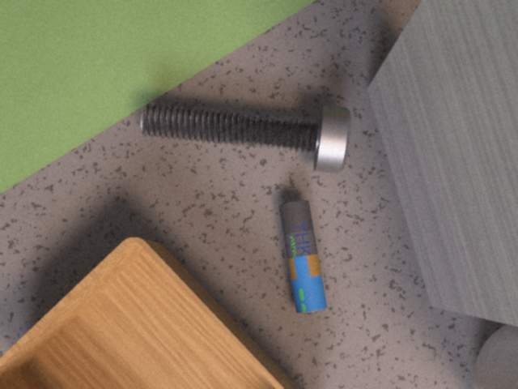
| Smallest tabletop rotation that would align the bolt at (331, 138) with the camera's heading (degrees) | 84 |
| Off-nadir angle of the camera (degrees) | 7 |
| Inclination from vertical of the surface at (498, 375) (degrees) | 6 |
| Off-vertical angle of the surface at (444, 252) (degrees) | 0 |
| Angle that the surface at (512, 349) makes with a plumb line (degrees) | 6 |
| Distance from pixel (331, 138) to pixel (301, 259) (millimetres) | 55 |
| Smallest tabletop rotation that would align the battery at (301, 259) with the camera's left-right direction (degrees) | 81 |
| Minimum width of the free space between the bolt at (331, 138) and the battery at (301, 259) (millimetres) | 14 |
